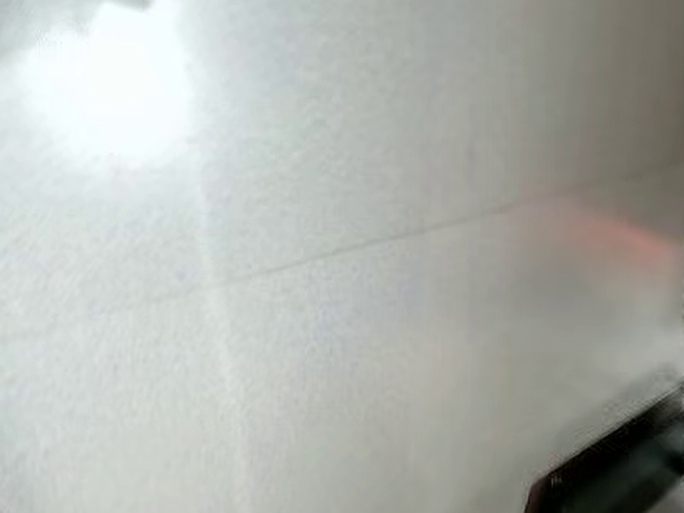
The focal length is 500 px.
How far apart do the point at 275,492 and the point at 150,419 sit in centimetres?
21.4

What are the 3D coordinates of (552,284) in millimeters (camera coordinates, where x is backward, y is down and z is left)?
(-822, 47, -354)

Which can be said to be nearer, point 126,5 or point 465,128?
point 126,5

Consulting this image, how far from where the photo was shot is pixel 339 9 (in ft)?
1.659

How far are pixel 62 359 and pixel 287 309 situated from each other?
223 mm

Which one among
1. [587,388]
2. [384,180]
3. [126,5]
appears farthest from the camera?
[587,388]

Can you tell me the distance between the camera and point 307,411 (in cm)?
63.3

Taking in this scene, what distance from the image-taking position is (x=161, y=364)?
51.9 centimetres

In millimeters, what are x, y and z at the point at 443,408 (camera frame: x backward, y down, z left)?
(-772, 243, -161)

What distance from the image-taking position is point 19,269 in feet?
1.420

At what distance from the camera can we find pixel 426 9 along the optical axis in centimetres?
55.2

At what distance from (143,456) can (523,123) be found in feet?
2.032

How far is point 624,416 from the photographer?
3.712 feet

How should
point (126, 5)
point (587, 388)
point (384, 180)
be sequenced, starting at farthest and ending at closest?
point (587, 388) → point (384, 180) → point (126, 5)

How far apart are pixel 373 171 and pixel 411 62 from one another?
123 mm

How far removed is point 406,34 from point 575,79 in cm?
29.5

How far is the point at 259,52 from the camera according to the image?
0.482 metres

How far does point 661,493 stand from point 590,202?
983 mm

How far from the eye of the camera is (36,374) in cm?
46.0

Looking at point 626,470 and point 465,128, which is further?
point 626,470

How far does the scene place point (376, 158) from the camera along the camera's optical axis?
1.892ft

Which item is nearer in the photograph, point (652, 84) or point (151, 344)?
point (151, 344)

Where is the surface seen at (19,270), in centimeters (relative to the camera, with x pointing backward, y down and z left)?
(-43.3, 1.3, 26.8)
